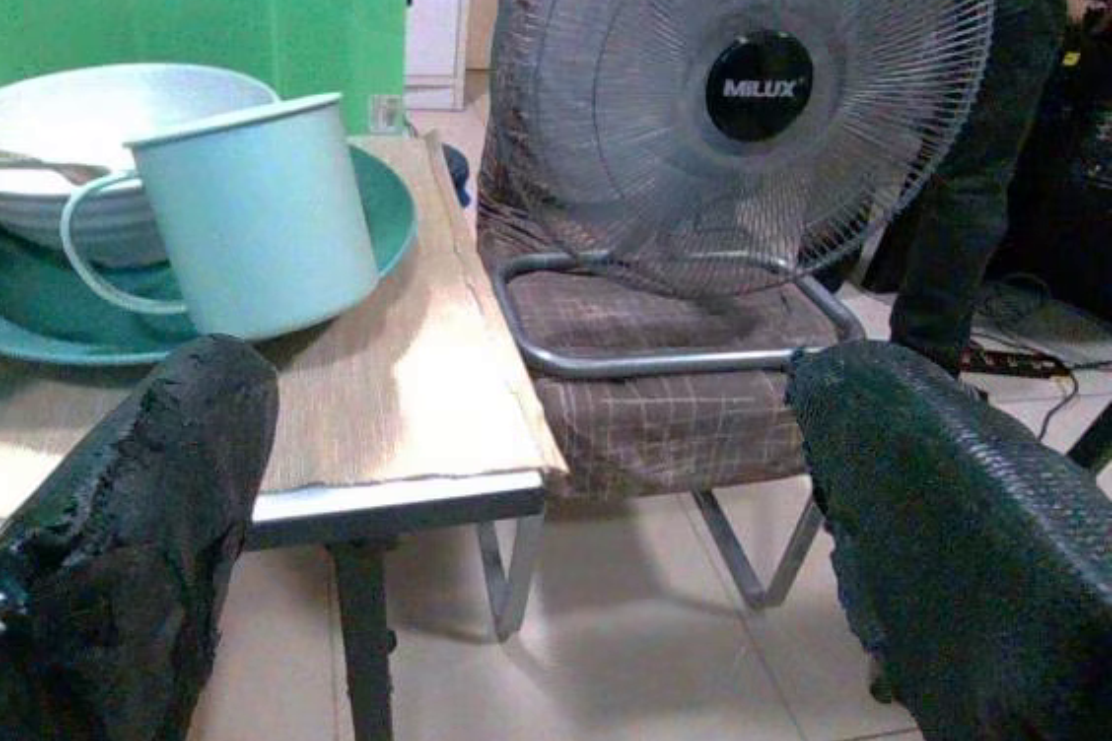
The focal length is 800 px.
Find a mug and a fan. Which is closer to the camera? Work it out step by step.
Mug: at (251, 188), depth ≈ 27.4 cm
Fan: at (742, 40), depth ≈ 64.8 cm
Depths: 27.4 < 64.8
Closer to the camera: mug
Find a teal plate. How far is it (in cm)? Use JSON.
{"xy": [4, 294], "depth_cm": 34.6}
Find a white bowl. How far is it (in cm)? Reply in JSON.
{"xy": [62, 117], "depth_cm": 42.0}
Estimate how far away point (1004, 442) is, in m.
0.070
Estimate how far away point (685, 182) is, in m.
0.715
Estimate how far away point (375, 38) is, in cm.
51.0
